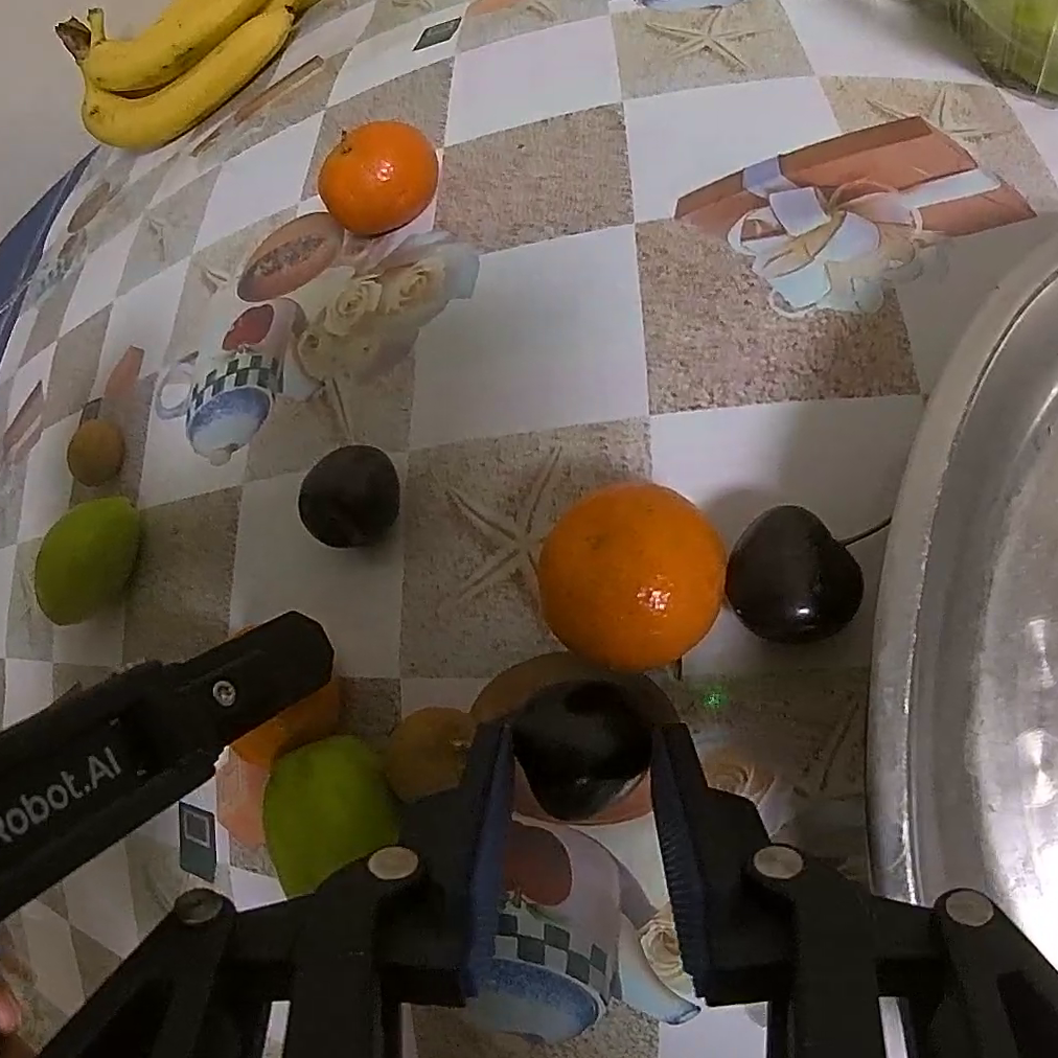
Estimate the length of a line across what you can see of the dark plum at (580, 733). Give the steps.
Real span ≈ 2.7 cm
Edge pixels: (548, 685), (622, 795)
Apparent span = sqrt((622 - 548)^2 + (795 - 685)^2) = 133 px
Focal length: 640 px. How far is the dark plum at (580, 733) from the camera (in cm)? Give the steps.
Distance from the camera = focal length * real span / apparent span = 640 * 2.7 / 133 = 13.0 cm
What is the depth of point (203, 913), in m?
0.064
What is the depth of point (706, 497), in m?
0.144
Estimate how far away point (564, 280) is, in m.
0.165
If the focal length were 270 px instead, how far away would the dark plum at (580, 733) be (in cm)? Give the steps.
Distance from the camera = focal length * real span / apparent span = 270 * 2.7 / 133 = 5.5 cm
